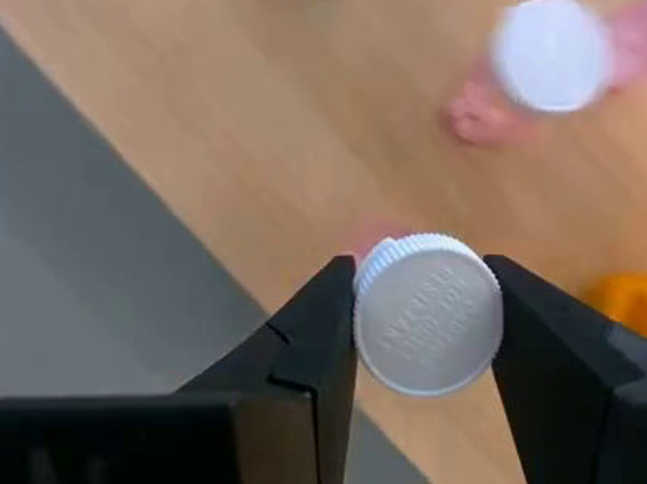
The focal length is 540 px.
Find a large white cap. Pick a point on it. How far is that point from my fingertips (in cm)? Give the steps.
Where the fingertips would meet: pixel (435, 287), depth ≈ 10.9 cm
Large white cap: pixel (427, 314), depth ≈ 8.4 cm
Forward = object depth − fingertip depth = 8.4 − 10.9 = -2.5 cm
Right of the fingertips ≈ -0.4 cm
Down from the fingertips ≈ 0.0 cm
Distance = √(forward² + right² + down²) = √((-2.5)² + (-0.4)² + 0.0²) = 2.5 cm
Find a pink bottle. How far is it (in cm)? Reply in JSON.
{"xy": [562, 56], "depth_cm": 11.3}
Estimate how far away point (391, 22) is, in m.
0.175
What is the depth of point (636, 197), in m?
0.177
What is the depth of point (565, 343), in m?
0.071
